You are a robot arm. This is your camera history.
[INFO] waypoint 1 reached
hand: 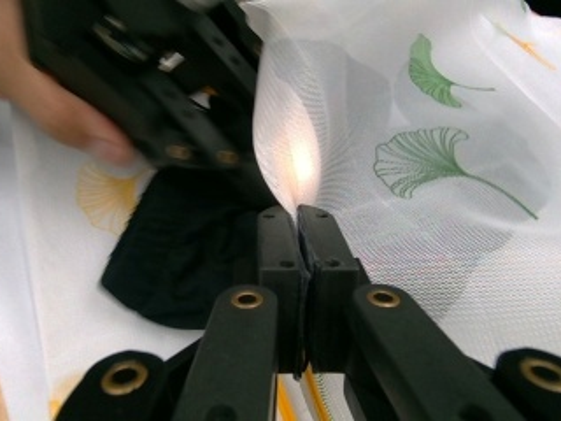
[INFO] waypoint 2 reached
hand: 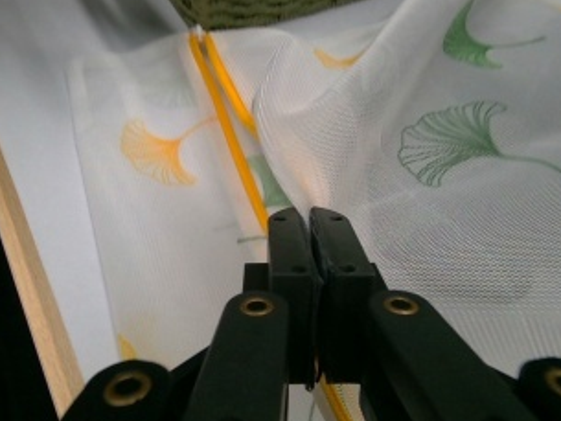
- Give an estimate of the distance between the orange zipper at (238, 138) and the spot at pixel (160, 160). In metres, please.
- 0.044 meters
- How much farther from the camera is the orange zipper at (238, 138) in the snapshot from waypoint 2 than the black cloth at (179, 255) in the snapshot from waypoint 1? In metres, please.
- 0.036 meters
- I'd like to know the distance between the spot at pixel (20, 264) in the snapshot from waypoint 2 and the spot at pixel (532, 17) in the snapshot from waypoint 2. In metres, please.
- 0.400 meters
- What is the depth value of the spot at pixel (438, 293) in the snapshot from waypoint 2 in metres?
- 0.193 meters
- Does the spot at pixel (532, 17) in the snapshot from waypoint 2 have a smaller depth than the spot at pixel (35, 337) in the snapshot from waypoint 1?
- no
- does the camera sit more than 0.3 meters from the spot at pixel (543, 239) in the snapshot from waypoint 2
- no
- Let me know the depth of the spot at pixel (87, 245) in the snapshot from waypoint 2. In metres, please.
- 0.184 meters
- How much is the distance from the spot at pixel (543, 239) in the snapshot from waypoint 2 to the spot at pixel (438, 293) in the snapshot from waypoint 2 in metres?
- 0.076 meters
